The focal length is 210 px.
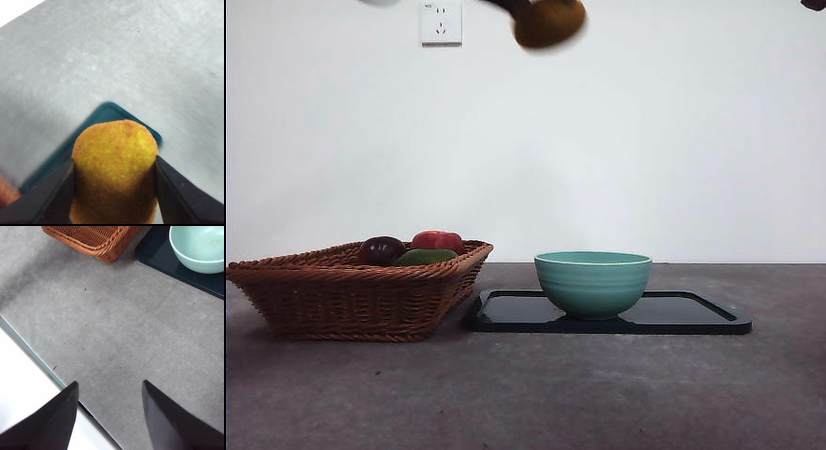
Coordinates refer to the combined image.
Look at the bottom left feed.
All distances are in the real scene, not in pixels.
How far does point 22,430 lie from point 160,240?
392mm

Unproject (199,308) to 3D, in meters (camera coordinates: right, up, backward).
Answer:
(0.131, 0.044, -0.317)

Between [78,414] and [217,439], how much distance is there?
279mm

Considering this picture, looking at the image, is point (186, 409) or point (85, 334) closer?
point (186, 409)

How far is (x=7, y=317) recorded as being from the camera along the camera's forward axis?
1.470 ft

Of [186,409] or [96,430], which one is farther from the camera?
[96,430]

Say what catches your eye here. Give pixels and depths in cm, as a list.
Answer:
- bowl (210,247): 34.0 cm

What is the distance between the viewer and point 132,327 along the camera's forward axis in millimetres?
341

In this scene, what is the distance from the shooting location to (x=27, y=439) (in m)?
0.069

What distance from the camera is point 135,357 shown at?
1.056 ft

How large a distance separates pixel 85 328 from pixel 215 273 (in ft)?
0.741

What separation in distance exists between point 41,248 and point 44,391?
337mm

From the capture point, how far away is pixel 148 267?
0.375 m

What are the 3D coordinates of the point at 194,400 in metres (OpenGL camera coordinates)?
(0.106, -0.081, -0.275)

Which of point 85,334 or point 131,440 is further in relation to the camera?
point 85,334

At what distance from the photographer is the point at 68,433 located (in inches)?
4.07

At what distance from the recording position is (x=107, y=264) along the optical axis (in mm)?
408

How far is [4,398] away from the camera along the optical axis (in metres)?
0.373
